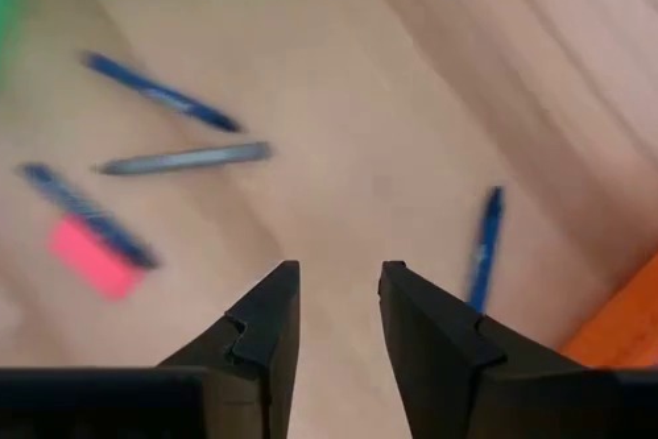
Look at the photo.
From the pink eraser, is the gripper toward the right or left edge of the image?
right
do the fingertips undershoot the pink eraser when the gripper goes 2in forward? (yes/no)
Yes.
